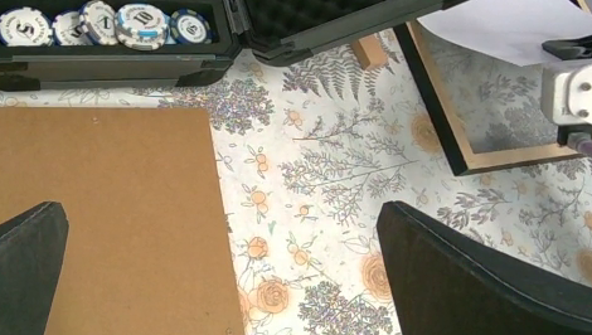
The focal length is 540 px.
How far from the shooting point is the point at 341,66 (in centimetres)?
56.2

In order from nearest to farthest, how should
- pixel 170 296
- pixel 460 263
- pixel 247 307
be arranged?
1. pixel 460 263
2. pixel 170 296
3. pixel 247 307

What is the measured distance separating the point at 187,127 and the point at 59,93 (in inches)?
4.21

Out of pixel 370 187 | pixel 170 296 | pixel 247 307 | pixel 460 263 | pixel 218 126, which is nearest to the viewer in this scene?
pixel 460 263

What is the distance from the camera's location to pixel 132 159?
1.375 ft

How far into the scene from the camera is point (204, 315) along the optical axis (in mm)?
398

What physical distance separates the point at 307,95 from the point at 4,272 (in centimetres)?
44.1

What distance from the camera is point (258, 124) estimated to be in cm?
48.9

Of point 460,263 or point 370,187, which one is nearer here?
point 460,263

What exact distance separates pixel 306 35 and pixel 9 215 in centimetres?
26.6

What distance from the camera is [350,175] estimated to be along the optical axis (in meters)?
0.512

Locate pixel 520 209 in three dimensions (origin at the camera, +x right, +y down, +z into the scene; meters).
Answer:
(0.229, 0.043, 0.591)

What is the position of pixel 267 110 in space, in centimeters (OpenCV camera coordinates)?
(-2.7, -5.3, 50.0)

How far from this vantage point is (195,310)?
15.58 inches

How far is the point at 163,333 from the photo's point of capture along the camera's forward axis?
0.379 meters

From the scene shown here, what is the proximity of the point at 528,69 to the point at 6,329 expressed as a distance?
0.702 metres

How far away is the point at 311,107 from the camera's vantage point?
1.718 feet

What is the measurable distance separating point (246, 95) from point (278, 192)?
0.315 ft

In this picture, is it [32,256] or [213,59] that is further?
[213,59]

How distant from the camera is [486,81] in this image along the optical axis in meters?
0.652

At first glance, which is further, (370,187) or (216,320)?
(370,187)

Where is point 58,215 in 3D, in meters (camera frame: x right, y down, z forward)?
(-0.062, 0.013, 0.135)

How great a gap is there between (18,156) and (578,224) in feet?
1.851
